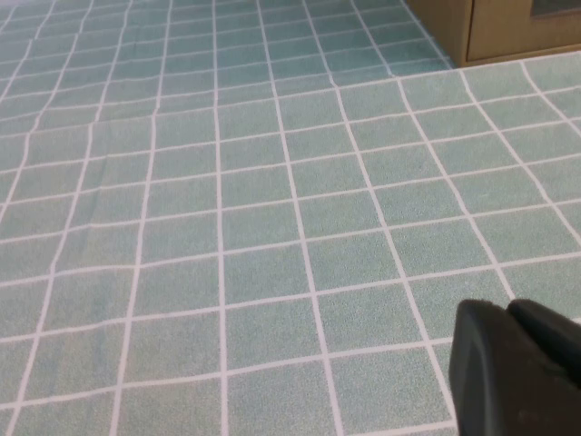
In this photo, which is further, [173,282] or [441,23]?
[441,23]

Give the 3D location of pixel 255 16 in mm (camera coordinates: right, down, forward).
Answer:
(-40, -222, 597)

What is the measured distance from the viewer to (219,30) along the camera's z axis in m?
0.582

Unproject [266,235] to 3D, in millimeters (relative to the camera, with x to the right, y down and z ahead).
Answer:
(-16, 8, 339)

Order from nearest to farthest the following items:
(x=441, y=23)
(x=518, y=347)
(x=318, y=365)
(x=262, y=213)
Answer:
(x=518, y=347)
(x=318, y=365)
(x=262, y=213)
(x=441, y=23)

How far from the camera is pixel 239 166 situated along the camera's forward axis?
0.397m

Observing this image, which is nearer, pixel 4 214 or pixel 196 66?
pixel 4 214

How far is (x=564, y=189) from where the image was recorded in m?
0.338

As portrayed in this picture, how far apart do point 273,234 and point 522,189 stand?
15.6 centimetres

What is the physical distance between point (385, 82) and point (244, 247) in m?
0.212

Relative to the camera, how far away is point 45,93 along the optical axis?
0.520 meters

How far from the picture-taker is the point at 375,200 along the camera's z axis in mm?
351

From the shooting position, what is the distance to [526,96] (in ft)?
1.371

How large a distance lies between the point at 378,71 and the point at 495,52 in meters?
0.094

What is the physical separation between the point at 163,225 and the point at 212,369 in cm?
11.9

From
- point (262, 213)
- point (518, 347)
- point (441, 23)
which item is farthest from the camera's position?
point (441, 23)

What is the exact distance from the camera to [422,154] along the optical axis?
38.1cm

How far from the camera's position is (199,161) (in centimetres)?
40.8

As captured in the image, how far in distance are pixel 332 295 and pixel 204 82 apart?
28.0 centimetres

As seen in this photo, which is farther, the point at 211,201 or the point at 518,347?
the point at 211,201

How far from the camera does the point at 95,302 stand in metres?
0.315

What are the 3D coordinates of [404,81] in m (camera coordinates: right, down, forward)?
(0.092, -0.118, 0.458)

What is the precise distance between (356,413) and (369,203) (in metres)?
0.144
